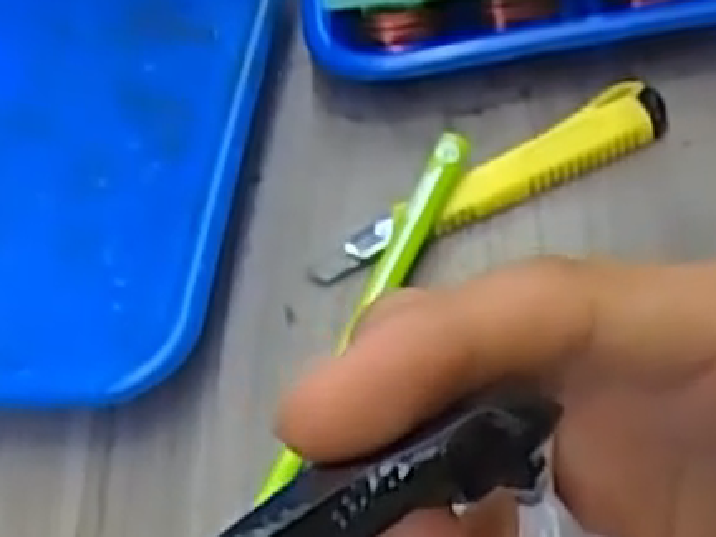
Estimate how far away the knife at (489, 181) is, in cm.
44.9
